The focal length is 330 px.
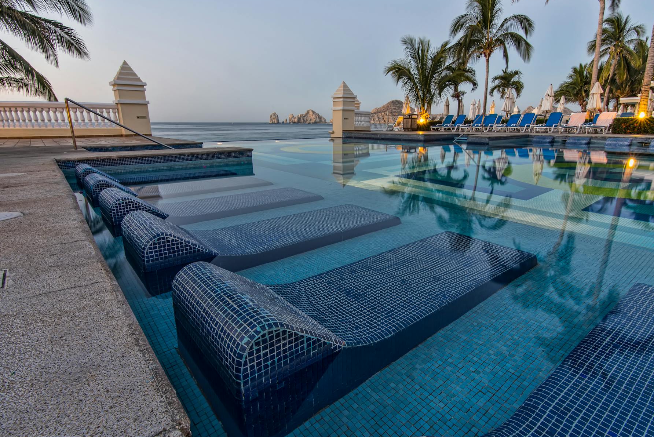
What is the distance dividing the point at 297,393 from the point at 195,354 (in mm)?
671

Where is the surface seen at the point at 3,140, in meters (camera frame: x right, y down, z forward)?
(-11.60, -2.80, 11.81)

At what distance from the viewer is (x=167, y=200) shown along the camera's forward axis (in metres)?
5.87

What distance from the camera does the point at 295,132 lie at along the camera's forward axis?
31.3 metres

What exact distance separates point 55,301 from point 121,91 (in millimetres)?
13648

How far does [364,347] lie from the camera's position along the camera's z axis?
187 cm

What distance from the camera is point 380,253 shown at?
132 inches

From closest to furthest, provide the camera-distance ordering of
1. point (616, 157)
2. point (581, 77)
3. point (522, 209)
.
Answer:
1. point (522, 209)
2. point (616, 157)
3. point (581, 77)

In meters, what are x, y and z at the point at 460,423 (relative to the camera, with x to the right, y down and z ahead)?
(0.67, 1.03, 1.64)

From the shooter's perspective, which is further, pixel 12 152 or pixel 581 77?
pixel 581 77

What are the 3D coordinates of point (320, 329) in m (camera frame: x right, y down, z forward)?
(-0.03, 0.60, 1.77)

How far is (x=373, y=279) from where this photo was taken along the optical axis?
2.69 m

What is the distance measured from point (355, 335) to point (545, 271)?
2.30 meters

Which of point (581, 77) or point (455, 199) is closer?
point (455, 199)

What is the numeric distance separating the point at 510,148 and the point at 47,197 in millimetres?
15343

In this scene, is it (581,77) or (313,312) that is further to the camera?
(581,77)

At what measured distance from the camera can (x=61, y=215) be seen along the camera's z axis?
10.4ft

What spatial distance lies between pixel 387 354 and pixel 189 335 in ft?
3.90

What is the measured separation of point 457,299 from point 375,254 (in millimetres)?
1279

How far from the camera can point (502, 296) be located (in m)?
2.72

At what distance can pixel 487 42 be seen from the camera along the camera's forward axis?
19.1m

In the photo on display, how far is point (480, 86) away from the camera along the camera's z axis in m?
25.3

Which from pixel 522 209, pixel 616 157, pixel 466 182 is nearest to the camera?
pixel 522 209
